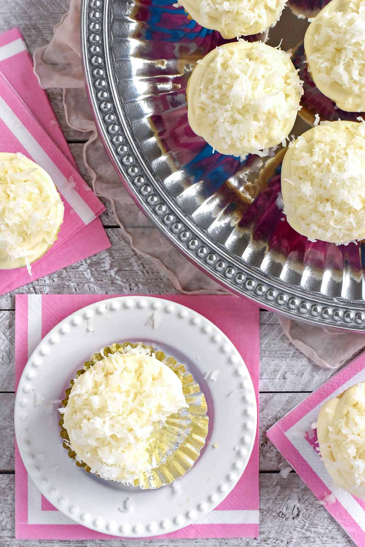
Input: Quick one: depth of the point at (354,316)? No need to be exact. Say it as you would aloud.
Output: Thirty-eight centimetres
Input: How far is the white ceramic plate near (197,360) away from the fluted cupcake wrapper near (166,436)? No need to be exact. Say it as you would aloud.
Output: Four centimetres
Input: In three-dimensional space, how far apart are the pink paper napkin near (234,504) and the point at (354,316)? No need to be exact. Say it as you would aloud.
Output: Twelve centimetres
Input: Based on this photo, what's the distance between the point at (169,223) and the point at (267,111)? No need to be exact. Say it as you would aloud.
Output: Seven centimetres
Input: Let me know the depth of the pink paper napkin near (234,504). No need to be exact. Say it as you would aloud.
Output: Forty centimetres
